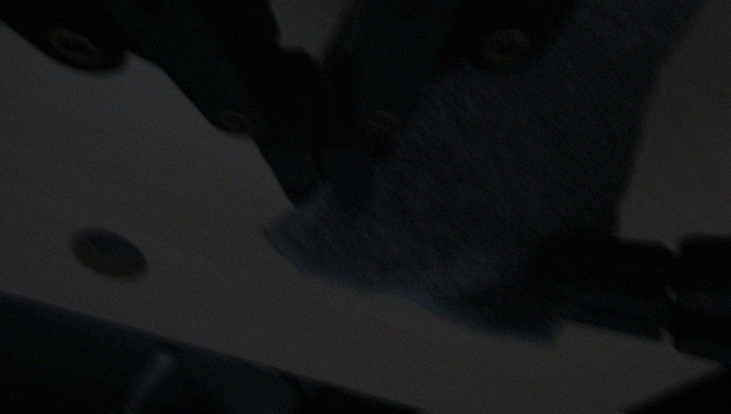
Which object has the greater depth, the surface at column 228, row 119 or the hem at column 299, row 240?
hem at column 299, row 240
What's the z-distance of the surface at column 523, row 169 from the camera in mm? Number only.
120
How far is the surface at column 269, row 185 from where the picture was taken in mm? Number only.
235
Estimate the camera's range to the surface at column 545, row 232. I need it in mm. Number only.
123
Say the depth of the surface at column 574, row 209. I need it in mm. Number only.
128
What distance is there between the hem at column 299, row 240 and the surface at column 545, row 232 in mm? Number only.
82
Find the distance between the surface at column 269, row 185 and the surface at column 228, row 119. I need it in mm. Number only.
170
